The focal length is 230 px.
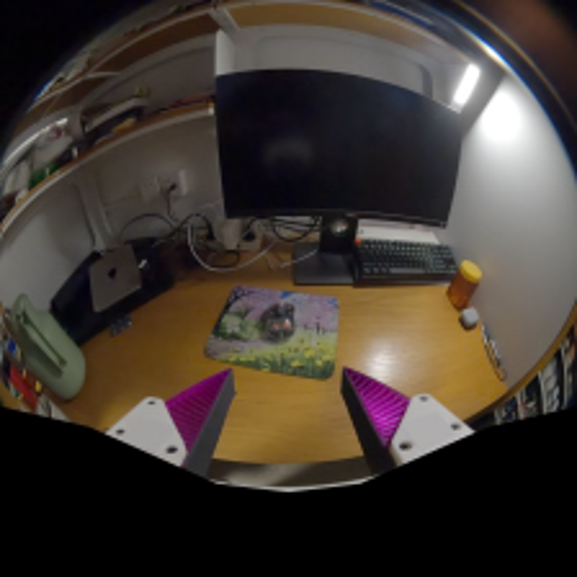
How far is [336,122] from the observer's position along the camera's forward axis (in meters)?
0.34

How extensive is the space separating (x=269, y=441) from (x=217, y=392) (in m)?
0.27

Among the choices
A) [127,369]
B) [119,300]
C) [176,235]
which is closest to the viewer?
[127,369]

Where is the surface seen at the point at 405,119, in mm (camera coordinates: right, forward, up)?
(241, 314, 346)

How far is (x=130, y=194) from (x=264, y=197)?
595 mm

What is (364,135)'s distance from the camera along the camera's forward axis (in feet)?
1.15

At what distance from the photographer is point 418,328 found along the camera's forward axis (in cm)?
47.3

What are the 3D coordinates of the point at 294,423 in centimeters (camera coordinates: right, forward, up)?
(1.0, 33.3, -23.1)

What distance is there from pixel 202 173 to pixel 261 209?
34.2cm

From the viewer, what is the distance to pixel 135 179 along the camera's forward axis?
59.3 centimetres

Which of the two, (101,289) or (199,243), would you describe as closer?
(101,289)

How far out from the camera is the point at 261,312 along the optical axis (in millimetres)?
508

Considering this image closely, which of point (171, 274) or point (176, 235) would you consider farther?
point (176, 235)

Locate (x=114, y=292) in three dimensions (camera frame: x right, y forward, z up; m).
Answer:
(-0.485, 0.486, -0.013)

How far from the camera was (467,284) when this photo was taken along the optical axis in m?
0.46

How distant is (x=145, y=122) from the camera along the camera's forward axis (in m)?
0.28

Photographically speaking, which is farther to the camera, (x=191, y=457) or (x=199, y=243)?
(x=199, y=243)

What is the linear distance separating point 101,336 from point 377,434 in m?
0.65

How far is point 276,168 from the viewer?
0.40 m

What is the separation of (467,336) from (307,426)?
468mm

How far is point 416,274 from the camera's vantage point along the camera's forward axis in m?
0.55

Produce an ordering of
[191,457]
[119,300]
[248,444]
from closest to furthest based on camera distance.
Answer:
[191,457] < [248,444] < [119,300]

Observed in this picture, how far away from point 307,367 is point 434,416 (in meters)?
0.35
